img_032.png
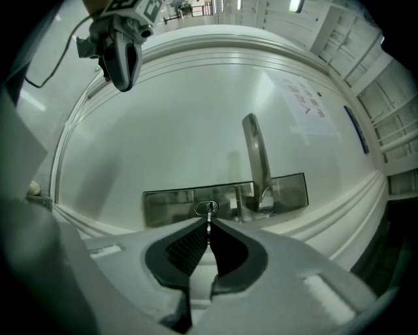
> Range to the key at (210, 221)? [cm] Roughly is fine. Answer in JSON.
{"result_cm": 10}
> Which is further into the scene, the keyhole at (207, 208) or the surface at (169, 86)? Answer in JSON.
{"result": "surface at (169, 86)"}
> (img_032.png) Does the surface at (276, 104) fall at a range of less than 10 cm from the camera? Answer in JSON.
{"result": false}
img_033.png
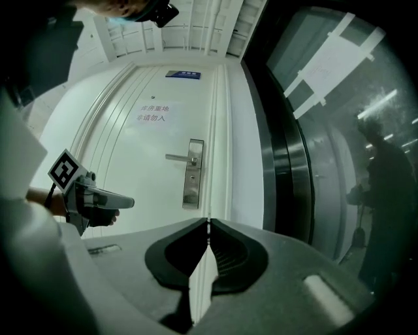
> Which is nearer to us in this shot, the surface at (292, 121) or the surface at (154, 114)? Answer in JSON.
{"result": "surface at (292, 121)"}
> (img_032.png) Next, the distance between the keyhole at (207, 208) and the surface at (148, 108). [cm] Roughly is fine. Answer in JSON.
{"result_cm": 30}
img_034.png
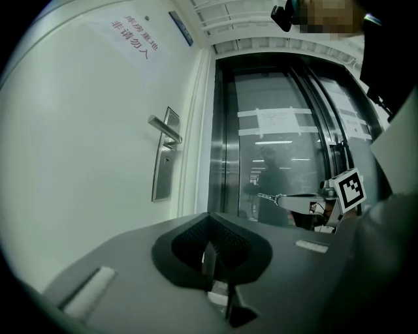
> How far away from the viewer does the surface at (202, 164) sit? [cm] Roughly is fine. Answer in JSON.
{"result_cm": 53}
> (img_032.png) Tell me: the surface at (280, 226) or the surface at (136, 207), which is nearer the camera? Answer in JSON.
{"result": "surface at (280, 226)"}
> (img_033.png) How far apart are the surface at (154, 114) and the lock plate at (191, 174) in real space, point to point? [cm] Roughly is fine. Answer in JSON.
{"result_cm": 42}
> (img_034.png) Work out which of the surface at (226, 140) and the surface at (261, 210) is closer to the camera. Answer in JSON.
{"result": "surface at (261, 210)"}
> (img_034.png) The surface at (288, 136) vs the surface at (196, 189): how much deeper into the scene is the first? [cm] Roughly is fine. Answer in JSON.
{"result_cm": 19}
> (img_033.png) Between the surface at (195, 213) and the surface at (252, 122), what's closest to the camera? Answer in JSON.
{"result": "surface at (195, 213)"}
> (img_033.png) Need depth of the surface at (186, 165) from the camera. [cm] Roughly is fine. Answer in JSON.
{"result_cm": 45}
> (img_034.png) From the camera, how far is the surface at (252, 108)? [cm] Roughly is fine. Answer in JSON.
{"result_cm": 75}
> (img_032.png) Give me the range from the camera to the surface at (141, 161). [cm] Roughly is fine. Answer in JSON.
{"result_cm": 19}
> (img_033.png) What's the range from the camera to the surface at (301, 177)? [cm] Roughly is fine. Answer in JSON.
{"result_cm": 36}
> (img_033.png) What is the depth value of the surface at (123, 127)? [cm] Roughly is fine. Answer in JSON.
{"result_cm": 45}
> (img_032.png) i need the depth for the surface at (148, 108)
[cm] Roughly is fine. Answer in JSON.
{"result_cm": 23}
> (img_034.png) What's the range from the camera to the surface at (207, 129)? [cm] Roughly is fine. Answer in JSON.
{"result_cm": 60}
